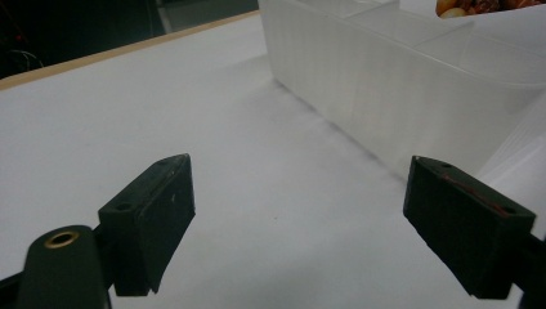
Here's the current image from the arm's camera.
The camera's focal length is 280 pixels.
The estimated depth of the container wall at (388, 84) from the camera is 0.17 metres.
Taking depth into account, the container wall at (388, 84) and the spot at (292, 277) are 0.13 metres apart.
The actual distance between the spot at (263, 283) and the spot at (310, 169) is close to 0.09 metres.
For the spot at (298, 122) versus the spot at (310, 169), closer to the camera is the spot at (310, 169).
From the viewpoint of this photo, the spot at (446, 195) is 0.08 metres away.
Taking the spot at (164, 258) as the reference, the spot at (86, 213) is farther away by 0.12 metres.
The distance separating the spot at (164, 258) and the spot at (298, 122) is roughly 0.19 metres.
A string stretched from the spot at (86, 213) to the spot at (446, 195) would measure 0.22 metres.
